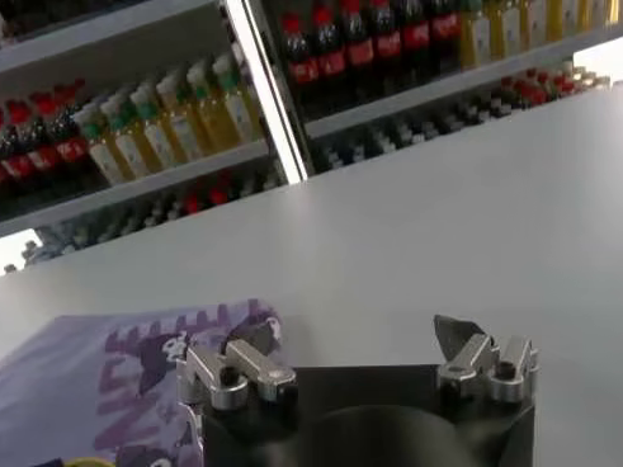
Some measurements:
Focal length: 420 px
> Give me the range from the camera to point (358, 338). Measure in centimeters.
Roughly 29.1 cm from the viewpoint.
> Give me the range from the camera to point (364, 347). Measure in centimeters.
Roughly 28.2 cm from the viewpoint.
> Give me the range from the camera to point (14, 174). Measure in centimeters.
Roughly 109.6 cm from the viewpoint.
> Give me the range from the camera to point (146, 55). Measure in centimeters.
Roughly 126.5 cm from the viewpoint.
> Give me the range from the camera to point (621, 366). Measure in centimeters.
Roughly 21.1 cm from the viewpoint.
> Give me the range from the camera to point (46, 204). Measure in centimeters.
Roughly 113.6 cm from the viewpoint.
